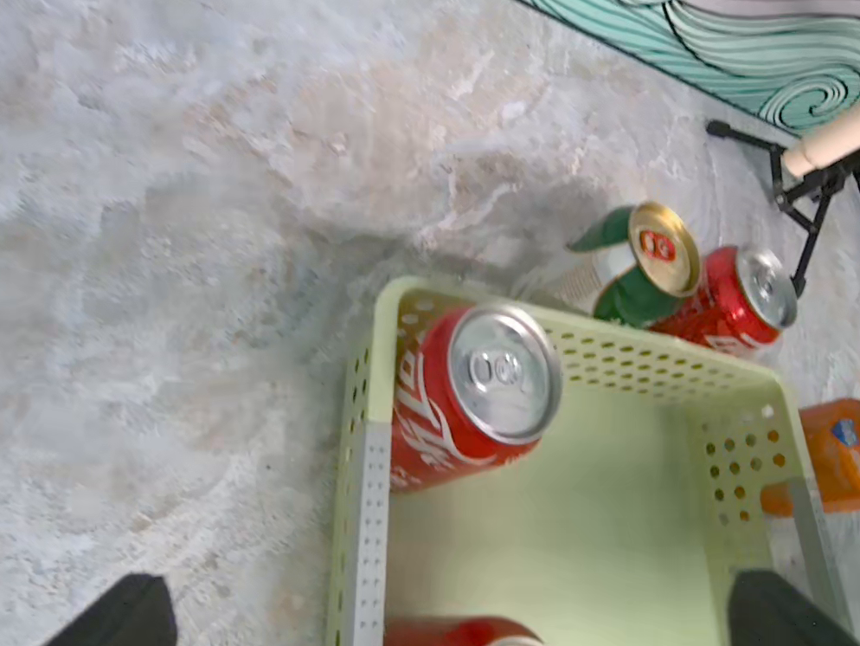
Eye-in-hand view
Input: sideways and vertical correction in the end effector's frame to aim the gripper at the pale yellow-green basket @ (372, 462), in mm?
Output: left 30 millimetres and down 77 millimetres
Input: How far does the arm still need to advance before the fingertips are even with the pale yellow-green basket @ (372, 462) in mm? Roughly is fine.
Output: 110 millimetres
